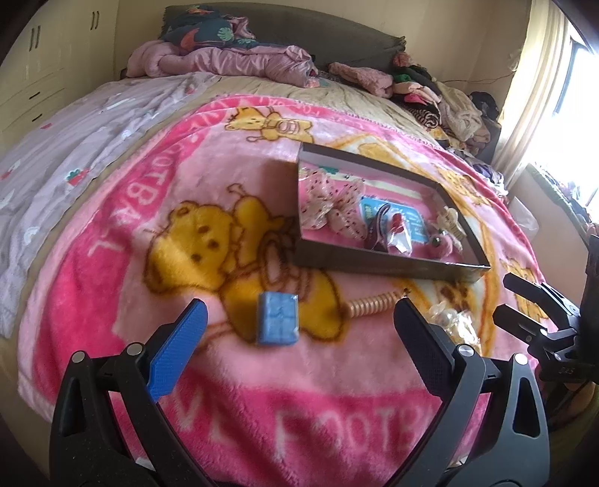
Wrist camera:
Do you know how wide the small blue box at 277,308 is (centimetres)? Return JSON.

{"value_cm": 3.2}

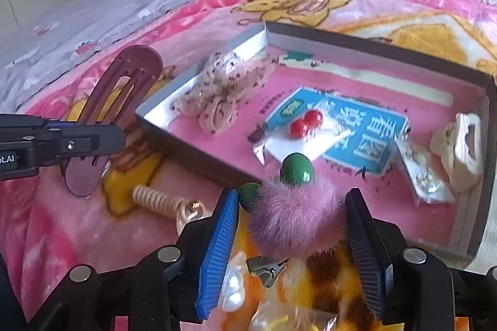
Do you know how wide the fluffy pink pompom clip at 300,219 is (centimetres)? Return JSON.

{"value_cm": 3.5}

